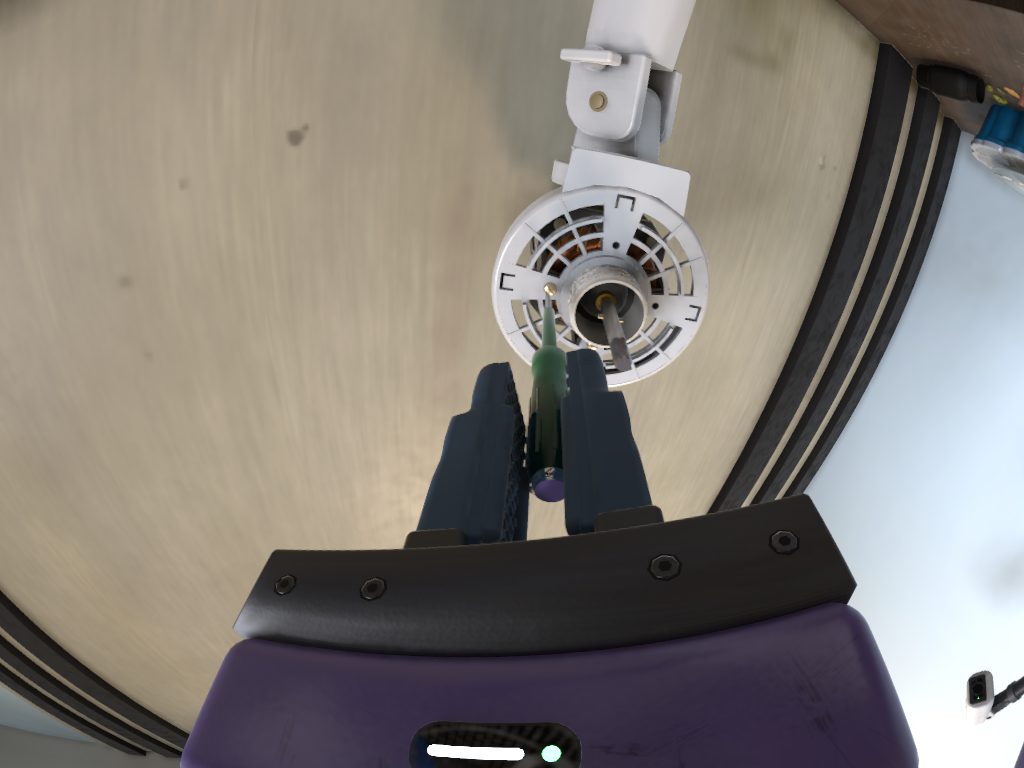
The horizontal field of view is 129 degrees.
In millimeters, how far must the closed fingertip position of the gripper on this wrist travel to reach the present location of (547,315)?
66

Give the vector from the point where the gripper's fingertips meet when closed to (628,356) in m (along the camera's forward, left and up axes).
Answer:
(0.034, -0.038, 0.014)

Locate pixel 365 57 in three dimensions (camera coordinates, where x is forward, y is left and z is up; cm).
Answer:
(24.4, 10.0, 22.2)

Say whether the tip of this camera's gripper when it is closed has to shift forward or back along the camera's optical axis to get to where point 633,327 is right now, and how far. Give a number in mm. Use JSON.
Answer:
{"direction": "forward", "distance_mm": 84}

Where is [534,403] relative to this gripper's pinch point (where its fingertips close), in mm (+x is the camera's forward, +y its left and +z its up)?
(0, 4, -4)

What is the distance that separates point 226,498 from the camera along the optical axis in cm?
40.6

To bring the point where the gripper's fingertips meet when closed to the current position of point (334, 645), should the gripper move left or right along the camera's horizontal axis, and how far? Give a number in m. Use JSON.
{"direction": "left", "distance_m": 0.037}

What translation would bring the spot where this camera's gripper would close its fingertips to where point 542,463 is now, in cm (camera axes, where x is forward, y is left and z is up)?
(-2.5, 0.2, -2.0)

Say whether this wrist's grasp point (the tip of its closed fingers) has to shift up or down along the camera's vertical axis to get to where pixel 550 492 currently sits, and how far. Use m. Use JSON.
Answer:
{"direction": "down", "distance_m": 0.028}

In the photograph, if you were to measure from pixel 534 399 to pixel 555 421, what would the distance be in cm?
1.7

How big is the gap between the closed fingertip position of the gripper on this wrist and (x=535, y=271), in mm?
108

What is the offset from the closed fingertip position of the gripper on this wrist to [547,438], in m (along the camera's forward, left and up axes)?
(-0.018, 0.001, -0.013)

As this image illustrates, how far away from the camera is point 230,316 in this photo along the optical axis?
31.2 centimetres

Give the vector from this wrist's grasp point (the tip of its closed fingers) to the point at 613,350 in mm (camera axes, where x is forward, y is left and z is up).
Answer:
(41, -33, 17)

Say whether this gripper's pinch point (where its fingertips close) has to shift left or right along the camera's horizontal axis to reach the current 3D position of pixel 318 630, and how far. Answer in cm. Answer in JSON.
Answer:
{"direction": "left", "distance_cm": 4.0}

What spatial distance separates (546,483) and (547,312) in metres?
0.106

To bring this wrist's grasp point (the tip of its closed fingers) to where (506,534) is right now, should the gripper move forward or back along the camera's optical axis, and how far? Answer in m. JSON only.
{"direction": "back", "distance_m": 0.050}

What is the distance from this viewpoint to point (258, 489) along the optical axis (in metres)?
0.415

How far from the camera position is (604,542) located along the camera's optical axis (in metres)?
0.063
